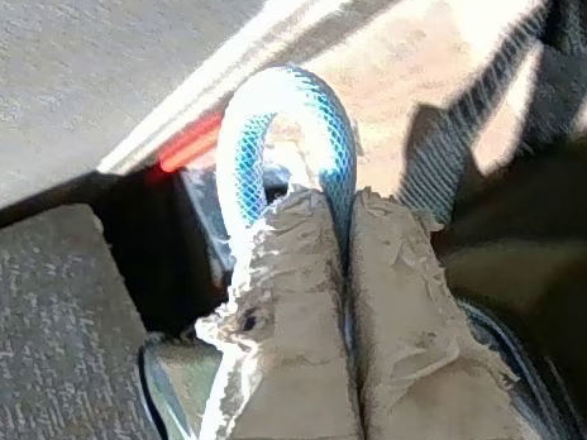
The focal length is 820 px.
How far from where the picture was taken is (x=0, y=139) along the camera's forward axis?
1.345 ft

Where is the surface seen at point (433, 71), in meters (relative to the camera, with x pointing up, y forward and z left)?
(0.076, 0.427, -0.070)

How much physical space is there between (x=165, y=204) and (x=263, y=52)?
1.306 ft

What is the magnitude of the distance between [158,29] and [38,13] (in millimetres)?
92

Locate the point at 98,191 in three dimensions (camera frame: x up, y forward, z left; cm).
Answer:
(2.8, 78.7, 19.0)

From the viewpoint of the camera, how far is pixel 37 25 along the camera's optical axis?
0.26 meters

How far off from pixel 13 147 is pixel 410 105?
8.65 inches

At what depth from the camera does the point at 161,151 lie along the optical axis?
2.252ft

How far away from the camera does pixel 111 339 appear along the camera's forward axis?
2.387 ft

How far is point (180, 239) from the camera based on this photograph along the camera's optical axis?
804 millimetres

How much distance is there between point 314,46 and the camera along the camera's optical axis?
458mm

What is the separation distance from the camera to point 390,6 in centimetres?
42.0

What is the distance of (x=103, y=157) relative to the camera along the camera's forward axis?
68.4cm

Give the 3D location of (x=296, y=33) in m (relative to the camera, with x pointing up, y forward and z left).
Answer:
(0.090, 0.404, -0.001)

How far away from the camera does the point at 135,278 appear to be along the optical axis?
79.0cm
